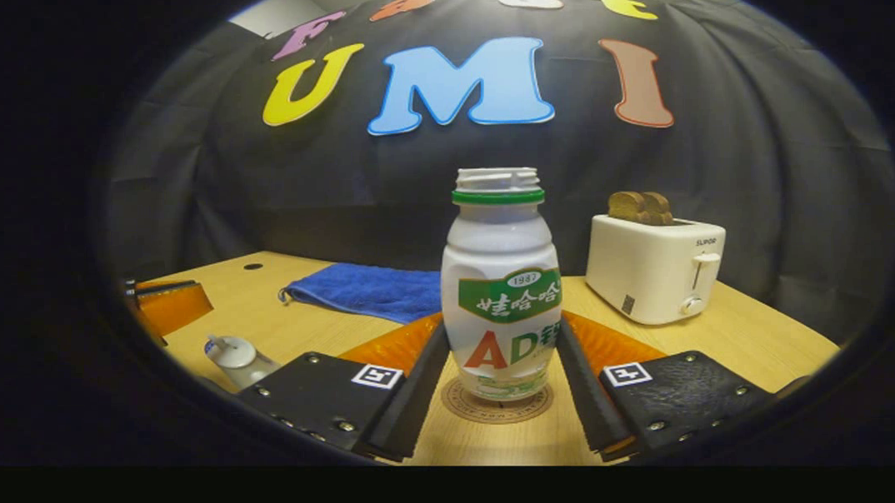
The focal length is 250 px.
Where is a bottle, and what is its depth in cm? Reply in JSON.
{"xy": [501, 286], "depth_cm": 9.9}
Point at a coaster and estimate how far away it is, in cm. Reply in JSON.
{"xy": [497, 405], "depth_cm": 14.5}
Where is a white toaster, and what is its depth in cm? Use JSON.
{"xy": [655, 268], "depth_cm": 24.1}
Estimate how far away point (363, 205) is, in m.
0.459
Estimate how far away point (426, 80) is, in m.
0.382
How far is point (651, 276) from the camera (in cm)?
24.6
